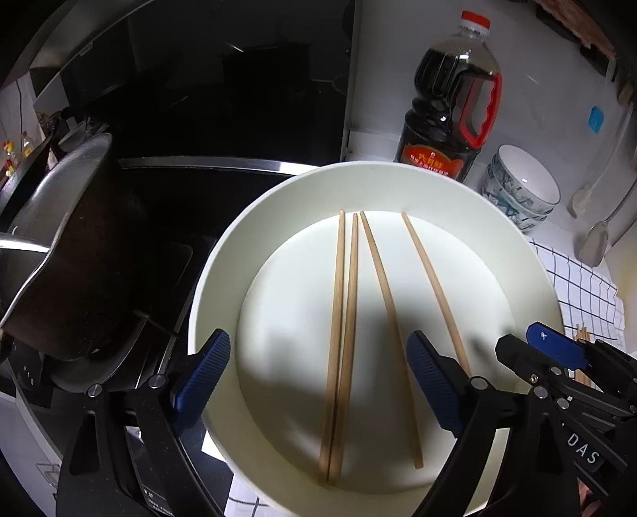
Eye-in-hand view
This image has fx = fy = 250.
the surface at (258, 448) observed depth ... 12.1 cm
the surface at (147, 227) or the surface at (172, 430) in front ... The surface at (172, 430)
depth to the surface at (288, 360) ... 17.2 cm
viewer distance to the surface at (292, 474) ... 11.7 cm
